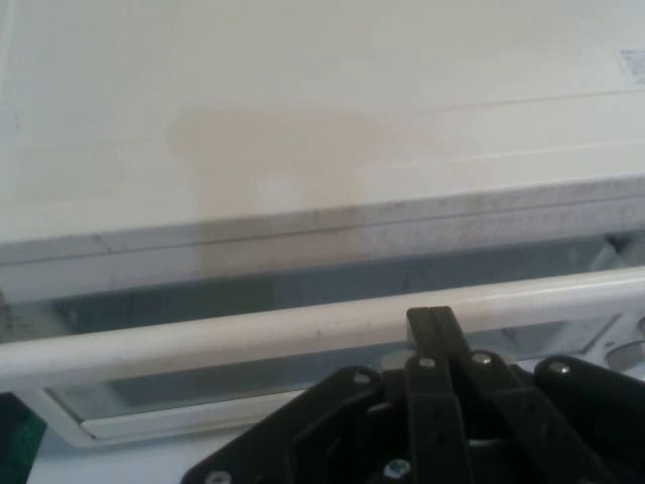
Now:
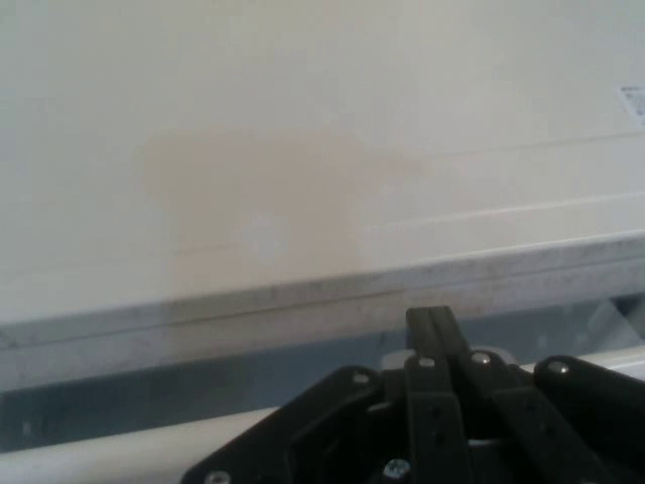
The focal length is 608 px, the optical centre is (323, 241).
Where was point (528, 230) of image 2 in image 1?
[529, 170]
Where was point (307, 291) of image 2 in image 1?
[342, 216]
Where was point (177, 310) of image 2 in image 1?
[237, 227]
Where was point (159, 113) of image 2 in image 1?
[220, 68]
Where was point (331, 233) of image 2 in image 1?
[362, 169]
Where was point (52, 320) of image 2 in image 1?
[140, 230]
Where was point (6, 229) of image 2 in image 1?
[100, 160]
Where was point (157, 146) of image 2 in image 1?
[219, 96]
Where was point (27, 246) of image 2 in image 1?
[118, 173]
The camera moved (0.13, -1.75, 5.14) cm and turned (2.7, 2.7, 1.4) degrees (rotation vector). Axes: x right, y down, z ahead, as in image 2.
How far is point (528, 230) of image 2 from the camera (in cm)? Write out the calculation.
Same point in image 1: (529, 170)
Lens distortion: small
Corrected for the turn = (529, 170) rotated by (-2.7, -2.7, -1.4) degrees = (495, 195)
Shift in y = 195 - 230 = -35 px
Pixels from centre = 195 - 241 = -46 px
Depth = (focal length · move down - pixels from centre · move ahead) / shift = (608 · (-1.75) - (-46) · 5.14) / (-35) = (-1064 - (-236.44)) / (-35) = -827.56 / (-35) = 23.6 cm
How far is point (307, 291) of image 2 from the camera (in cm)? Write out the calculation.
Same point in image 1: (342, 216)
Lens distortion: small
Corrected for the turn = (342, 216) rotated by (-2.7, -2.7, -1.4) degrees = (313, 245)
Shift in y = 245 - 291 = -46 px
Pixels from centre = 245 - 241 = 4 px
Depth = (focal length · move down - pixels from centre · move ahead) / shift = (608 · (-1.75) - 4 · 5.14) / (-46) = (-1064 - 20.56) / (-46) = -1084.56 / (-46) = 23.6 cm
